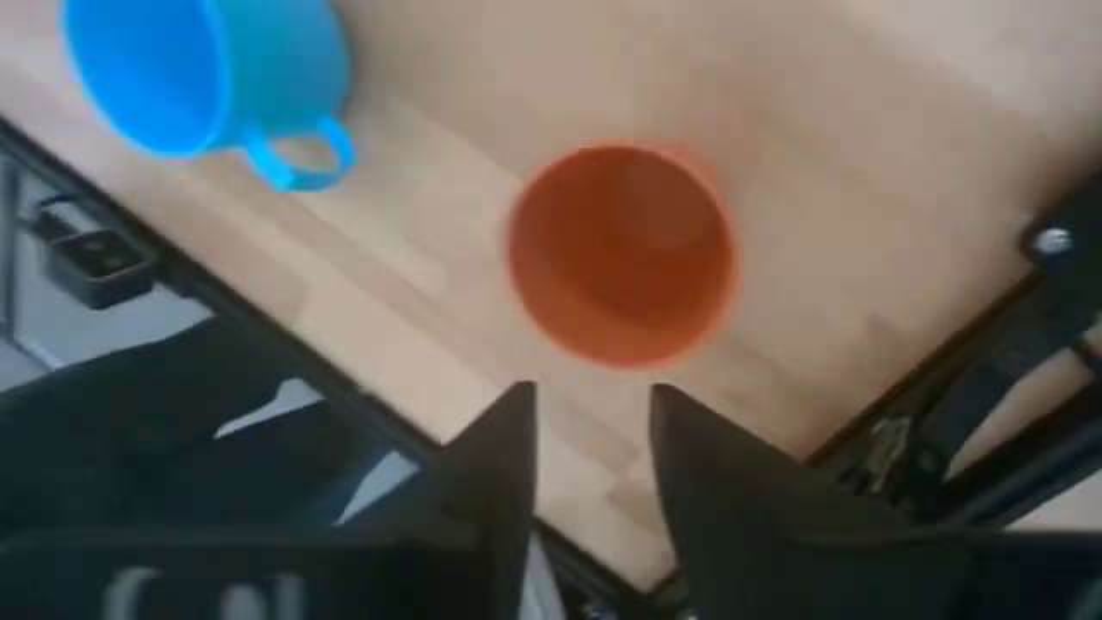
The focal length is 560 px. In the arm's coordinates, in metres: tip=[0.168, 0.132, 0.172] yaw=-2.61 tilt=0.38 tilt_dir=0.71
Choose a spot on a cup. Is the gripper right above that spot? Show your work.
Cup: at (622, 238)
Spot straight below the gripper: (709, 211)
Gap right in the picture ≈ -0.037 m
Gap up in the picture ≈ -0.016 m
Picture right, in the arm's axes = (cos(yaw), sin(yaw)) = (cos(-2.61), sin(-2.61)) = (-0.862, -0.507)
Picture up, in the arm's axes = (-sin(yaw), cos(yaw)) = (0.507, -0.862)
Move = gap right × picture right + gap up × picture up = -0.037 × (-0.862, -0.507) + (-0.016) × (0.507, -0.862) = (0.024, 0.033) m
New position = tip + move = (0.168, 0.132) + (0.024, 0.033) = (0.192, 0.165) m
Length of the move = √(0.024² + 0.033²) = 0.041 m
Lined up (within 0.02 m)? 0.041 ≥ 0.02, so no
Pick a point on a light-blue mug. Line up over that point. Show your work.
Light-blue mug: at (197, 102)
Spot straight below the gripper: (709, 211)
Gap right in the picture ≈ -0.221 m
Gap up in the picture ≈ 0.044 m
Picture right, in the arm's axes = (cos(yaw), sin(yaw)) = (cos(-2.61), sin(-2.61)) = (-0.862, -0.507)
Picture up, in the arm's axes = (-sin(yaw), cos(yaw)) = (0.507, -0.862)
Move = gap right × picture right + gap up × picture up = -0.221 × (-0.862, -0.507) + 0.044 × (0.507, -0.862) = (0.213, 0.074) m
New position = tip + move = (0.168, 0.132) + (0.213, 0.074) = (0.381, 0.206) m
Length of the move = √(0.213² + 0.074²) = 0.225 m
Already lined up (within 0.02 m)? 0.225 ≥ 0.02, so no
